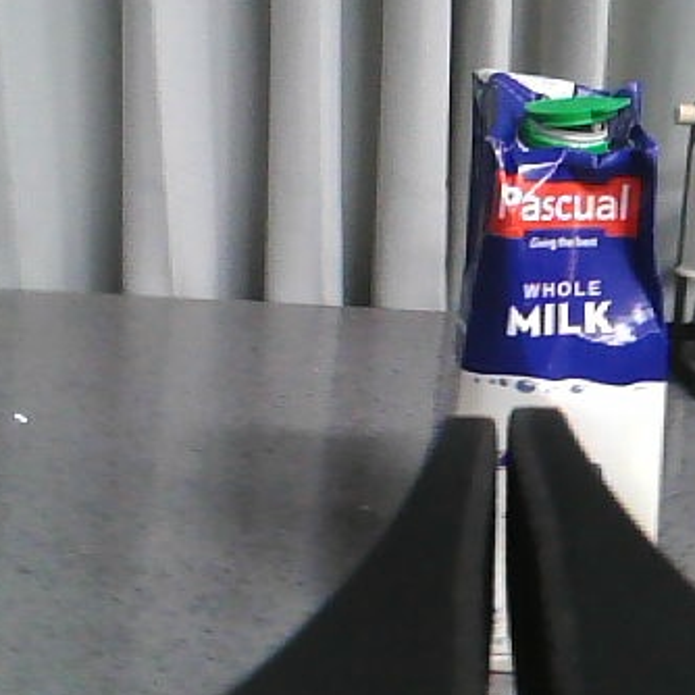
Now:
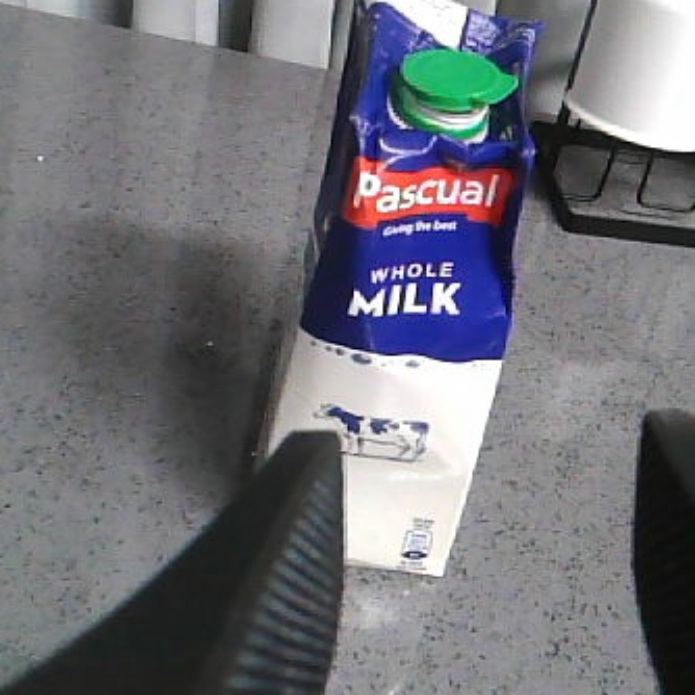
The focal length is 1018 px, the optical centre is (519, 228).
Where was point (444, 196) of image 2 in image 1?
[581, 212]
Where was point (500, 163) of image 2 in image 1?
[628, 170]
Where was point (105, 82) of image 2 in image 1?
[245, 335]
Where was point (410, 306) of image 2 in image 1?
[566, 327]
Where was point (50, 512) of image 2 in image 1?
[227, 644]
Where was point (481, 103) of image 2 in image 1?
[600, 114]
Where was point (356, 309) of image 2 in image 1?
[515, 327]
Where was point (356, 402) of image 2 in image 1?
hidden
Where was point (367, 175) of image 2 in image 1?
[508, 187]
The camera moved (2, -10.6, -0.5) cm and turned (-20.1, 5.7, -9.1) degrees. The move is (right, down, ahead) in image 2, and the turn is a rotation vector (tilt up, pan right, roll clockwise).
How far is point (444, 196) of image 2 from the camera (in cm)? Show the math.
Match in image 1: (581, 212)
Lens distortion: small
Without the rotation = (581, 212) rotated by (20.1, -5.7, 9.1) degrees = (512, -158)
Disparity in y = -158 - 196 = -354 px
Pixels from centre = -158 - 228 = -386 px
Depth = (focal length * move down - pixels from centre * move ahead) / disparity = (1018 * (-10.6) - (-386) * (-0.5)) / (-354) = (-10790.8 - 193) / (-354) = -10983.8 / (-354) = 31.0 cm
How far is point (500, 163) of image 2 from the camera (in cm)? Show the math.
Match in image 1: (628, 170)
Lens distortion: small
Without the rotation = (628, 170) rotated by (20.1, -5.7, 9.1) degrees = (569, -197)
Disparity in y = -197 - 163 = -360 px
Pixels from centre = -197 - 228 = -425 px
Depth = (focal length * move down - pixels from centre * move ahead) / disparity = (1018 * (-10.6) - (-425) * (-0.5)) / (-360) = (-10790.8 - 212.5) / (-360) = -11003.3 / (-360) = 30.6 cm
